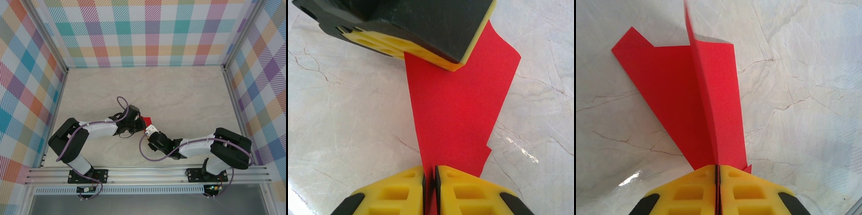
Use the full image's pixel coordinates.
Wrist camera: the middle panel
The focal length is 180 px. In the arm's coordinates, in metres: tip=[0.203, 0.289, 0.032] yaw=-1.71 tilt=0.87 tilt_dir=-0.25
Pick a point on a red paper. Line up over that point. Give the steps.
Red paper: at (457, 112)
Where the gripper would land: (427, 176)
Gap right in the picture ~ 0.022 m
Gap up in the picture ~ 0.043 m
Picture right, in the arm's axes = (cos(yaw), sin(yaw)) = (cos(-1.71), sin(-1.71)) = (-0.139, -0.990)
Picture up, in the arm's axes = (-sin(yaw), cos(yaw)) = (0.990, -0.139)
Move = gap right * picture right + gap up * picture up = 0.022 * (-0.139, -0.990) + 0.043 * (0.990, -0.139) = (0.040, -0.028) m
Goal = tip + move = (0.203, 0.289) + (0.040, -0.028) = (0.243, 0.261) m
Distance to move = sqrt(0.040**2 + (-0.028)**2) = 0.049 m
Lined up to begin with (within 0.02 m)? 0.049 >= 0.02, so no
